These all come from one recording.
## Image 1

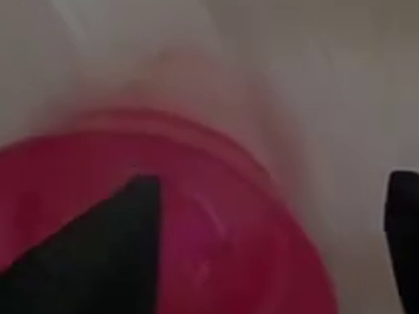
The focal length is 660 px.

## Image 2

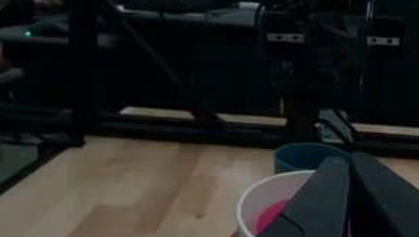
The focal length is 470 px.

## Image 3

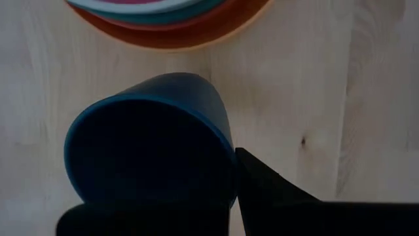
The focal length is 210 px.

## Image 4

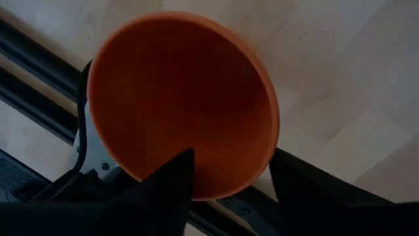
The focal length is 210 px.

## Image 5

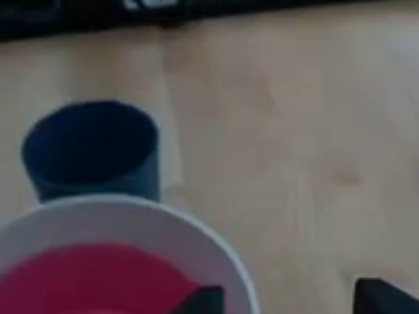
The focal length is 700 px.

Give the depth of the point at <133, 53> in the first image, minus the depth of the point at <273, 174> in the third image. 12.6 cm
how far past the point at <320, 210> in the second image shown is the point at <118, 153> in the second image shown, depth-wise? about 67.5 cm
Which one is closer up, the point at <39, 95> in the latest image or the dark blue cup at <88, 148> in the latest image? the dark blue cup at <88, 148> in the latest image
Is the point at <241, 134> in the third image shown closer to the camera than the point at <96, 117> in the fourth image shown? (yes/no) no
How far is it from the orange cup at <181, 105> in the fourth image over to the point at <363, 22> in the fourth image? about 13.7 cm
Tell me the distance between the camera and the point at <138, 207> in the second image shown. about 58.6 cm
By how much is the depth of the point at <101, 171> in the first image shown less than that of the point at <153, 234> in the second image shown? 33.3 cm
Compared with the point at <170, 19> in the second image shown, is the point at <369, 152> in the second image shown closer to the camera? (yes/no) yes
